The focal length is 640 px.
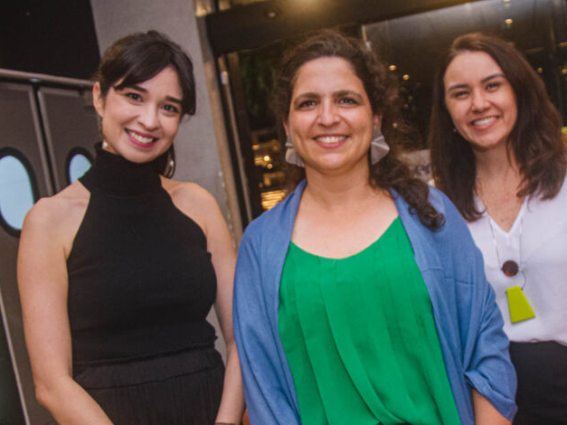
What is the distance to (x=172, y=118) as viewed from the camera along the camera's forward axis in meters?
1.63

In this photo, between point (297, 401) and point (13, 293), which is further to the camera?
point (13, 293)

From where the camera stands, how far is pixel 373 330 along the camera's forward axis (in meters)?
1.32

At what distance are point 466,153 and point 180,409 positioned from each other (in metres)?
1.10

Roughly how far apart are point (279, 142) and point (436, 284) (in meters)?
0.56

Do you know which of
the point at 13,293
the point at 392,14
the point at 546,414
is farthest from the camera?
the point at 392,14

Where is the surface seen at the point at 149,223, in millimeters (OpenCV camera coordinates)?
(-327, 29, 1599)

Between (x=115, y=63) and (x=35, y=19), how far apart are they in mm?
2971

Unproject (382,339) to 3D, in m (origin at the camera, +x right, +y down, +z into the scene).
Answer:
(0.21, 0.27, 1.32)

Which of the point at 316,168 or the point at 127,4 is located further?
the point at 127,4

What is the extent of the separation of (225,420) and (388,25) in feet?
11.7

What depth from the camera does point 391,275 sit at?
1.34 meters

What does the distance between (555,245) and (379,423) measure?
0.70 metres

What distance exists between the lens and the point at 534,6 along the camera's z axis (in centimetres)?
421

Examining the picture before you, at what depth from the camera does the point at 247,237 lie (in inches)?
58.5

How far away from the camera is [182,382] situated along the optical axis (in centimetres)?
155

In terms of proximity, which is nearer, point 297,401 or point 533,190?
point 297,401

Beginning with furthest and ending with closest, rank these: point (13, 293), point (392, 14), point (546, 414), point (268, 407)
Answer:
point (392, 14)
point (13, 293)
point (546, 414)
point (268, 407)

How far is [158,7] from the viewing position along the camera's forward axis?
4713 millimetres

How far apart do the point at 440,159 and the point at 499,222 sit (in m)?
0.30

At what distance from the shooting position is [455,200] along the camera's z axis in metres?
1.82

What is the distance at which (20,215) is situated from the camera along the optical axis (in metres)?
3.65

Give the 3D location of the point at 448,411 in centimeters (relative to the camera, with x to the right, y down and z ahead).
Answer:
(35, 42, 131)
